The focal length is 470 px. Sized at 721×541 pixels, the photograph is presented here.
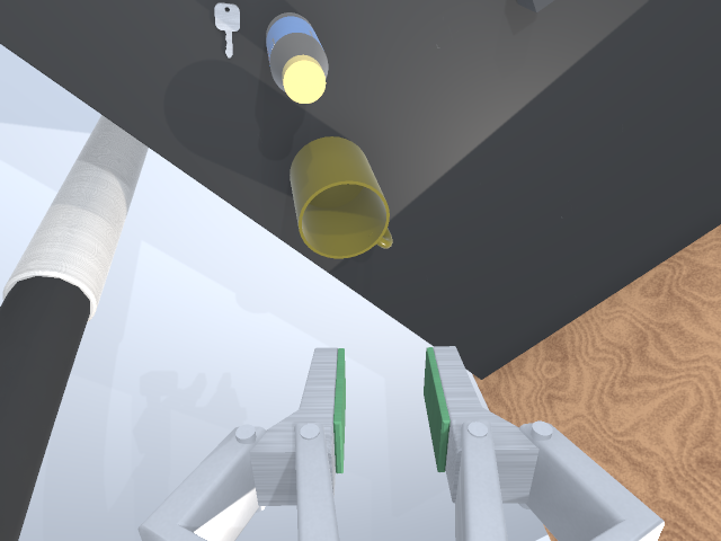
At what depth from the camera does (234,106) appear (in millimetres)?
443

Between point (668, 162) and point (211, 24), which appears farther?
point (668, 162)

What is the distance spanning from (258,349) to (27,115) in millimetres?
1091

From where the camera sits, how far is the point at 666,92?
0.53 m

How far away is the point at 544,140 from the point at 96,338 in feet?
5.50

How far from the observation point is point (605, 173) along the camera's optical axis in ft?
1.91

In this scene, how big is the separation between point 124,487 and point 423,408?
1.54m

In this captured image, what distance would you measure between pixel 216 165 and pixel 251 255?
3.718ft

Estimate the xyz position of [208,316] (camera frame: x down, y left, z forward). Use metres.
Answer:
(0.168, 0.557, 1.721)

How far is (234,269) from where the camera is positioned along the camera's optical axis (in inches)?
63.41

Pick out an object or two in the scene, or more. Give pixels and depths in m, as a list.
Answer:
- key (228, 23): 0.394 m
- mug (338, 207): 0.530 m
- bottle (296, 58): 0.326 m

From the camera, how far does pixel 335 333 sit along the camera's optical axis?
75.38 inches

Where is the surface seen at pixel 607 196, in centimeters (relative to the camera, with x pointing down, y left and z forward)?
(-9.6, -32.1, 60.9)

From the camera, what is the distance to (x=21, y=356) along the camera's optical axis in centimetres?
40.6

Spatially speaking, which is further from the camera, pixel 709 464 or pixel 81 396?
pixel 81 396

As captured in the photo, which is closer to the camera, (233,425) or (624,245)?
(624,245)

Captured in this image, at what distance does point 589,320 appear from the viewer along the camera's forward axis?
2.450ft

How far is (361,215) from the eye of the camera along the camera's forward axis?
501 millimetres
